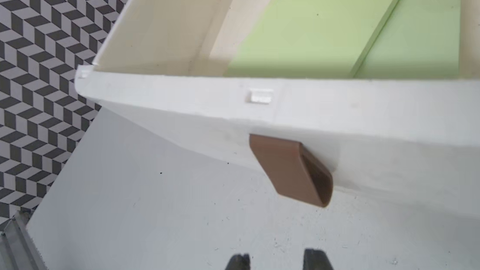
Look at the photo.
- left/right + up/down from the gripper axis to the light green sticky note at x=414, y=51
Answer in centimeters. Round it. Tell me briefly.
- Shift 7 centimeters to the right and 5 centimeters up.
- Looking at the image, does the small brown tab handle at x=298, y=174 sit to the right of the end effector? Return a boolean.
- True
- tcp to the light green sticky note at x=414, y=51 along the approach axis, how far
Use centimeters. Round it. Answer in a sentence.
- The fingertips would come level with the light green sticky note at x=414, y=51 after a forward move of 6 centimeters.
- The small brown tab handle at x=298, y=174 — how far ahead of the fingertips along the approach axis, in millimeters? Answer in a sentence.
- The forward offset of the small brown tab handle at x=298, y=174 from the gripper's fingertips along the gripper's pointing direction is 17 millimeters.
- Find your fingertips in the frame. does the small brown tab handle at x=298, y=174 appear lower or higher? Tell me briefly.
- The small brown tab handle at x=298, y=174 is higher in the frame.
